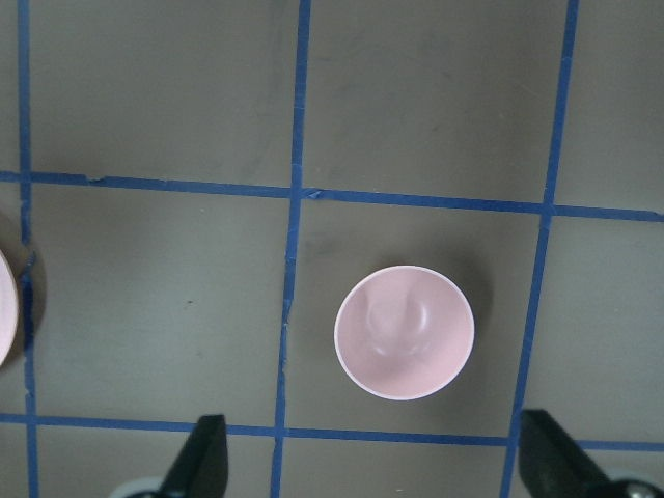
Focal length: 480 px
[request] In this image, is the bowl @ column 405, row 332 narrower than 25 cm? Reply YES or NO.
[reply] YES
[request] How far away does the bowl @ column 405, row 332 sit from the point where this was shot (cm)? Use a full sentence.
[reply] The z-distance from the camera to the bowl @ column 405, row 332 is 46.4 cm.
